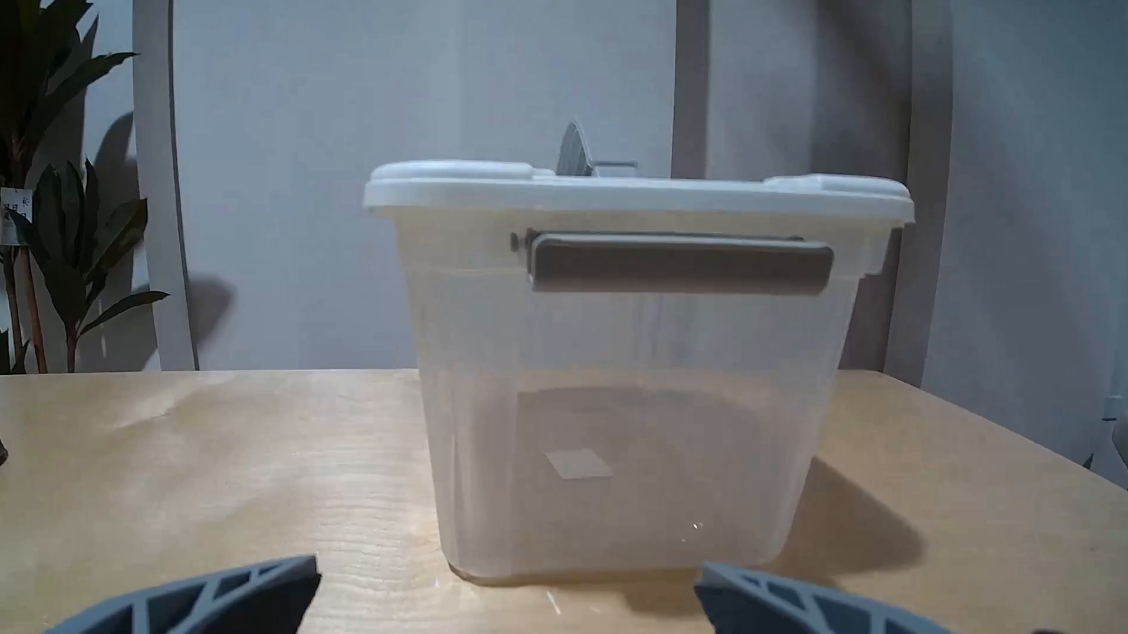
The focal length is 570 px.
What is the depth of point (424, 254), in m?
0.194
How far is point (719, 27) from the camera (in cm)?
145.9
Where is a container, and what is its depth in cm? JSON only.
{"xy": [627, 343], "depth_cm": 20.4}
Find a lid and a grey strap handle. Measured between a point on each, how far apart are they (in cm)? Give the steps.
Lid: at (470, 185), depth ≈ 17.9 cm
Grey strap handle: at (564, 262), depth ≈ 17.0 cm
Gap across the image ≈ 3.9 cm
Depth gap = 17.9 - 17.0 = 0.9 cm
Total distance = √(gap across the image² + depth gap²) = √(3.9² + 0.9²) = 4.0 cm
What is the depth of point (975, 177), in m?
1.387
